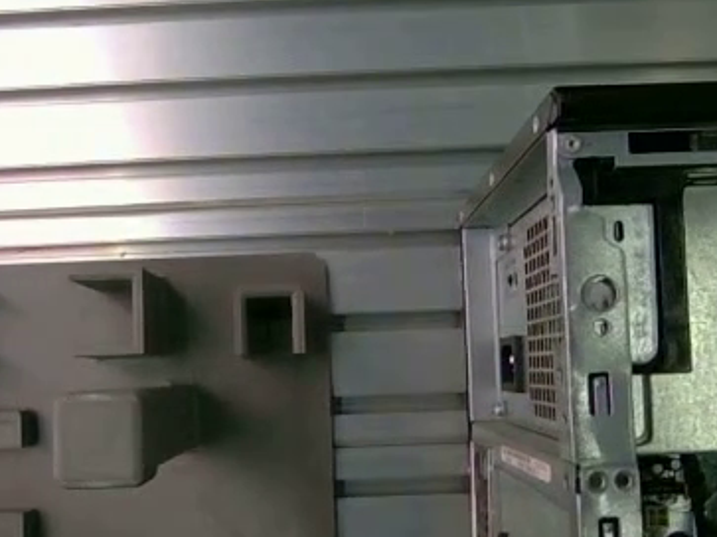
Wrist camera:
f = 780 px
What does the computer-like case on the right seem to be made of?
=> It seems to be made mostly of metal.
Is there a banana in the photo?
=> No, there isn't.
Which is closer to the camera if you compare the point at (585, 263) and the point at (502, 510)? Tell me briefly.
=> That would be the point at (585, 263).
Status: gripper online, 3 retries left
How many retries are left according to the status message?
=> 3 retries
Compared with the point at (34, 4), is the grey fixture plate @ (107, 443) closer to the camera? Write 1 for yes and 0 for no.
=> 1
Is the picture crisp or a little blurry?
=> A little blurry
